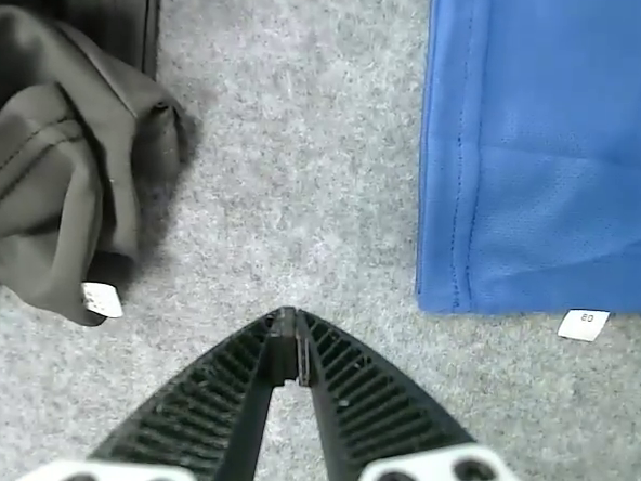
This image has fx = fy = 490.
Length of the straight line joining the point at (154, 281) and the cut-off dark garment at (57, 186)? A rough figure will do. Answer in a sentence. The vector from the point at (154, 281) to the cut-off dark garment at (57, 186) has a length of 51 mm.
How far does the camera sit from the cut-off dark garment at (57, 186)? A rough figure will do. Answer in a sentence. Judging by eye, the cut-off dark garment at (57, 186) is 170 mm from the camera.
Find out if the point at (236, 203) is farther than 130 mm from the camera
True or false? true
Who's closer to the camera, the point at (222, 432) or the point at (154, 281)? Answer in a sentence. Between the point at (222, 432) and the point at (154, 281), the one closer to the camera is the point at (222, 432).
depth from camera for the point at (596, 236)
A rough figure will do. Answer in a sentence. The estimated depth of the point at (596, 236) from the camera is 179 mm.
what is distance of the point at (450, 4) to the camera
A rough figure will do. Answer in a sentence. From where the picture was taken, the point at (450, 4) is about 168 mm away.
